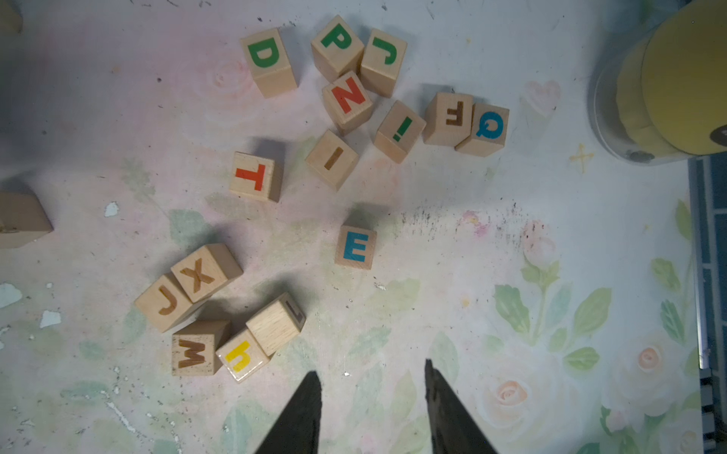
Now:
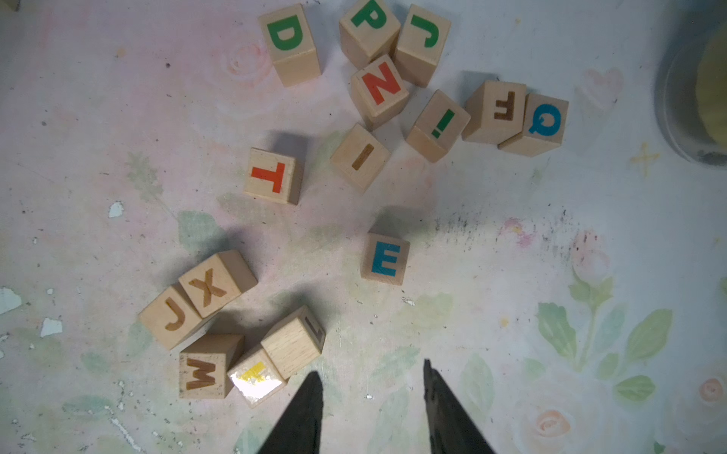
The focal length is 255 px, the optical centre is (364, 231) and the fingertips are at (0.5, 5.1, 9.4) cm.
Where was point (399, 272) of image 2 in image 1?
[368, 258]
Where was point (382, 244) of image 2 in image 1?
[352, 234]
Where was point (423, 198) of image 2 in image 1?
[390, 195]
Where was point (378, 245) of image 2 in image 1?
[349, 234]
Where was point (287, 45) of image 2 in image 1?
[266, 63]
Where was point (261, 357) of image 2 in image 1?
[246, 337]
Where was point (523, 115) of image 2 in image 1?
[471, 121]
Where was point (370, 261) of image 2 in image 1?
[342, 249]
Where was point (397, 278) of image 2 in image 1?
[366, 263]
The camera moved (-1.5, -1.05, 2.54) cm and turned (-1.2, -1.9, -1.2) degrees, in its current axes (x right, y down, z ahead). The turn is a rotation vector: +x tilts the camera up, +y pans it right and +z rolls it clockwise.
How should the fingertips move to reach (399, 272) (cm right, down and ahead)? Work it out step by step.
Same point in image 1: (368, 258)
Lens distortion: small
Without the rotation = (368, 258) rotated by (1.2, 1.9, 1.2) degrees = (376, 253)
Disparity in x = 376 - 399 = -23 px
Pixels from centre = 376 - 364 = 12 px
Depth = (focal length × move right - pixels from centre × move ahead) / disparity = (255 × (-1.5) - 12 × 2.54) / (-23) = (-382.5 - 30.48) / (-23) = -412.98 / (-23) = 18.0 cm
Right of the camera ≈ 2.4 cm
Down from the camera ≈ 2.6 cm
From the fingertips = (right, down, depth) - fingertips = (2.4, 2.6, 18.0) - (0.5, 5.1, 9.4) = (1.9, -2.5, 8.6) cm
Would the fingertips close on that exact spot? no
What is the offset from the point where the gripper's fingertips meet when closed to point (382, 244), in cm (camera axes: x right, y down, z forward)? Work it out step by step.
Same point in image 1: (352, 234)
Lens distortion: small
Without the rotation = (352, 234) rotated by (1.2, 1.9, 1.2) degrees = (360, 228)
Disparity in x = 360 - 382 = -22 px
Pixels from centre = 360 - 364 = -4 px
Depth = (focal length × move right - pixels from centre × move ahead) / disparity = (255 × (-1.5) - (-4) × 2.54) / (-22) = (-382.5 - (-10.16)) / (-22) = -372.34 / (-22) = 16.9 cm
Right of the camera = (x - centre x) × depth / focal length = (382 - 364) × 16.9 / 255 = 1.2 cm
Down from the camera = (y - centre y) × depth / focal length = (244 - 231) × 16.9 / 255 = 0.9 cm
From the fingertips = (right, down, depth) - fingertips = (1.2, 0.9, 16.9) - (0.5, 5.1, 9.4) = (0.7, -4.2, 7.5) cm
Would the fingertips close on that exact spot? no
